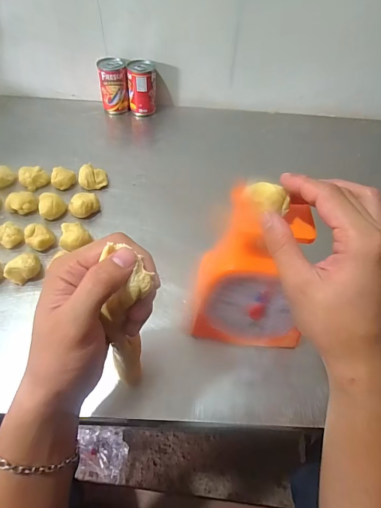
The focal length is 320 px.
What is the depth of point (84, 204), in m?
0.468
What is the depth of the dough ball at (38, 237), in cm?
44.1
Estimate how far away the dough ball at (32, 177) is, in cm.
51.5
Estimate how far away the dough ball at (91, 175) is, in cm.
51.8
